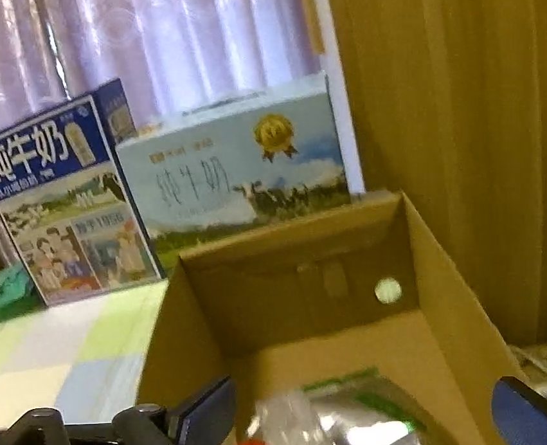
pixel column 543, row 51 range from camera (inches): 25
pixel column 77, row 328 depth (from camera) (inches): 24
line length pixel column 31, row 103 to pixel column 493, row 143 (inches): 58
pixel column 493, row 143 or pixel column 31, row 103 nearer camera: pixel column 493, row 143
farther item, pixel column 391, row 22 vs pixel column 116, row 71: pixel column 116, row 71
